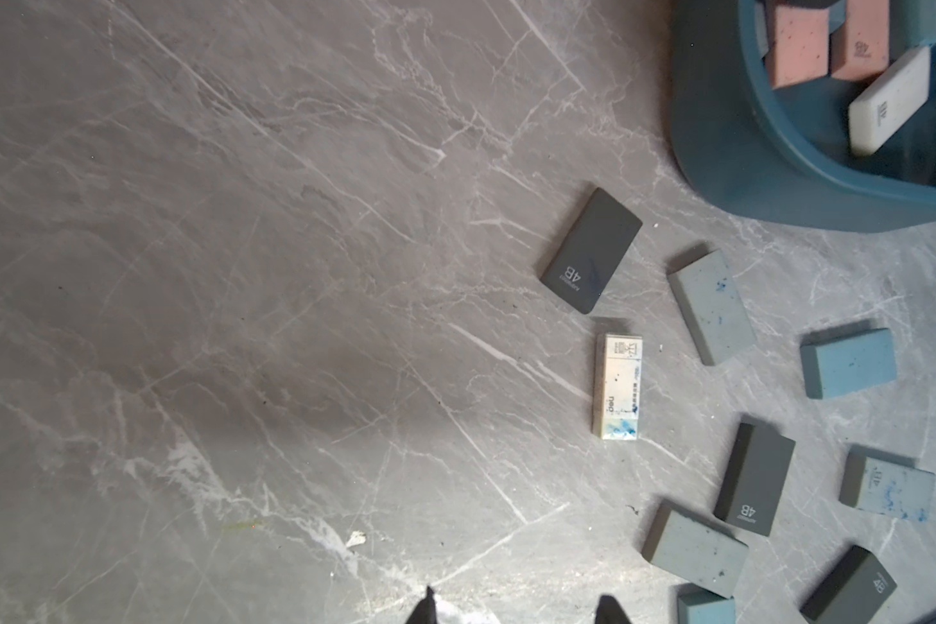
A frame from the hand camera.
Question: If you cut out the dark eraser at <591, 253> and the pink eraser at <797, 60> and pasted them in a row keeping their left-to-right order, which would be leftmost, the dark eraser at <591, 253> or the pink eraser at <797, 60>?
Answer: the dark eraser

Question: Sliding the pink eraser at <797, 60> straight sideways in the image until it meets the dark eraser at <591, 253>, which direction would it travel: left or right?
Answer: left

